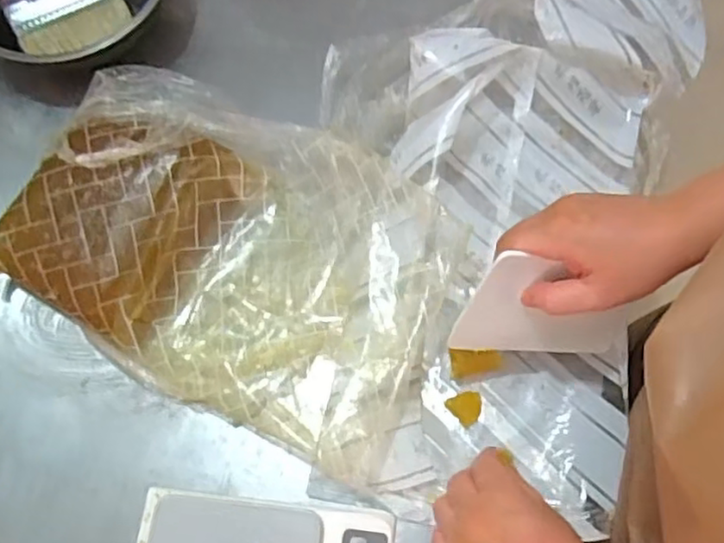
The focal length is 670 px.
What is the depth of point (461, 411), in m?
0.532
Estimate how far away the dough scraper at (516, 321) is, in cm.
49.1
